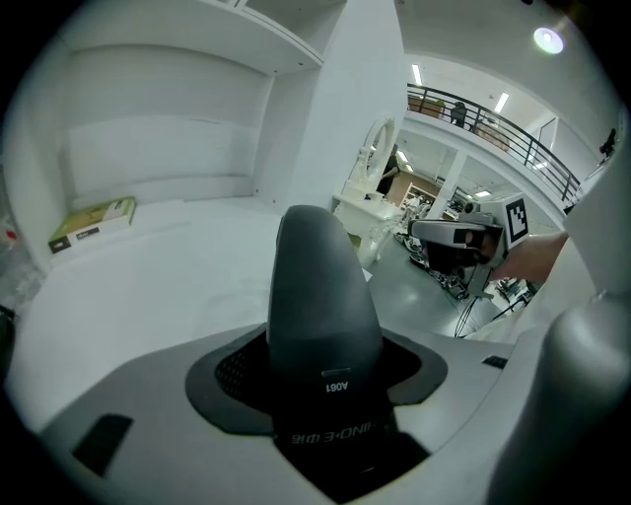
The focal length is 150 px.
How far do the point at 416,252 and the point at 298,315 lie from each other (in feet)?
9.864

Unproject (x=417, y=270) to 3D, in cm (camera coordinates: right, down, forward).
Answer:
(158.9, 29.6, 206.9)

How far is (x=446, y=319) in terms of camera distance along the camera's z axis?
1344 mm

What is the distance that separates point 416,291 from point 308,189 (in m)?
1.746

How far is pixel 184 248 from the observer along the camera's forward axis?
265mm

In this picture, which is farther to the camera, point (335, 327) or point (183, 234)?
point (183, 234)

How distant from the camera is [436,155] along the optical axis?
2989 mm

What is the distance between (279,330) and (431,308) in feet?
6.702

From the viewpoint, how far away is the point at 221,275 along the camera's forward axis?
0.789 feet

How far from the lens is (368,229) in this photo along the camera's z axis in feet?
3.314

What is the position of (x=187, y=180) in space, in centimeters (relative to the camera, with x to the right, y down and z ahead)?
(-41.3, -23.2, 36.3)

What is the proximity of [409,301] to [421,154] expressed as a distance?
4.357 m

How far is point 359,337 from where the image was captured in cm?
7.3

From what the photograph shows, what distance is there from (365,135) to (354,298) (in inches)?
51.49

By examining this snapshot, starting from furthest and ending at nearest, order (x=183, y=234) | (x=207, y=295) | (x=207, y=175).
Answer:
(x=207, y=175), (x=183, y=234), (x=207, y=295)

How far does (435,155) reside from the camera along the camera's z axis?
9.901 feet

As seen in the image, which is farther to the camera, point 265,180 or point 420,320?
point 420,320

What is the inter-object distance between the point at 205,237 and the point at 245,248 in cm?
10.9

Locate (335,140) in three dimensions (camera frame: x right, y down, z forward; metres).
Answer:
(0.119, -0.683, 0.784)

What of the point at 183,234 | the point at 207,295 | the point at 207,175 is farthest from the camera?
the point at 207,175

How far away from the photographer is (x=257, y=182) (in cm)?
53.8

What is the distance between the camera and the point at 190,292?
0.633ft

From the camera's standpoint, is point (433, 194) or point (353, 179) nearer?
point (353, 179)
